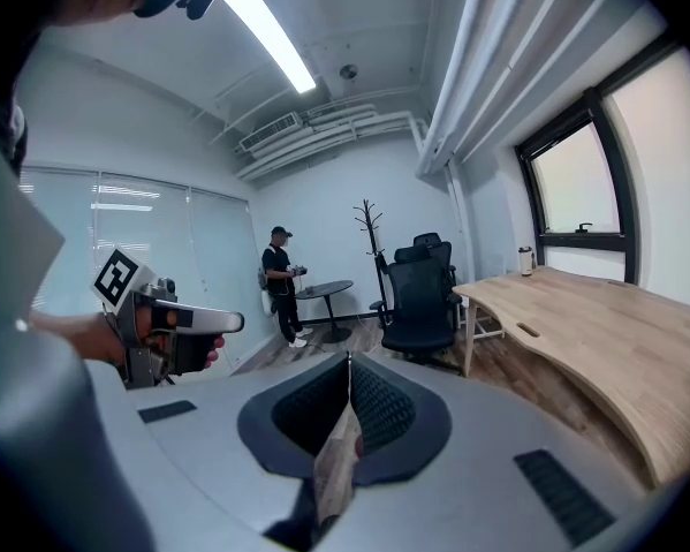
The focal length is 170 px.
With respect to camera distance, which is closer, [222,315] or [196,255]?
[222,315]

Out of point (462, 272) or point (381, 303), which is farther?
point (462, 272)

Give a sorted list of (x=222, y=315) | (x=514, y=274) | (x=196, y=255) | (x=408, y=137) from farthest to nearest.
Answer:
1. (x=408, y=137)
2. (x=196, y=255)
3. (x=514, y=274)
4. (x=222, y=315)

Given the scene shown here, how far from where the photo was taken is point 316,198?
2.534m

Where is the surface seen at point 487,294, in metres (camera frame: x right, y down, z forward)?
(0.784, 0.109, 0.788)

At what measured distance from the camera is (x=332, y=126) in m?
1.891

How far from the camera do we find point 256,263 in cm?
268.5

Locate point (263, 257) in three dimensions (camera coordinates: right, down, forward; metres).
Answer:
(-1.037, -0.228, 2.098)

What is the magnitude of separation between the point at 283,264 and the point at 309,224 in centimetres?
82.4

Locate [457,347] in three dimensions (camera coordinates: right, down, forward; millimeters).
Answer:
(1108, 721, 1469)

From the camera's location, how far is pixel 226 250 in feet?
6.885

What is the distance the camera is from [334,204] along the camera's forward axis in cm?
248.8

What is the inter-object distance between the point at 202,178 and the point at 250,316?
6.453 ft

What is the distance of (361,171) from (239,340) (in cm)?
292.1

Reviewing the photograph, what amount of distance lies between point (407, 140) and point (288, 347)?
3.460 meters

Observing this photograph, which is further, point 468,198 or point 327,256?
point 327,256

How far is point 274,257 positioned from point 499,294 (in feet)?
7.241

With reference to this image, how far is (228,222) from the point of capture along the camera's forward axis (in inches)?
84.96

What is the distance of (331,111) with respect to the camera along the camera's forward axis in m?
1.840

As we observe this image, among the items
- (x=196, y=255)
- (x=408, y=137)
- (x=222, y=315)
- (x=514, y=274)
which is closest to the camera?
(x=222, y=315)

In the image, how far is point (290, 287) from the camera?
2304 millimetres

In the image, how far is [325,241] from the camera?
8.553ft

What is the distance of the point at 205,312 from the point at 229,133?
3.272 m
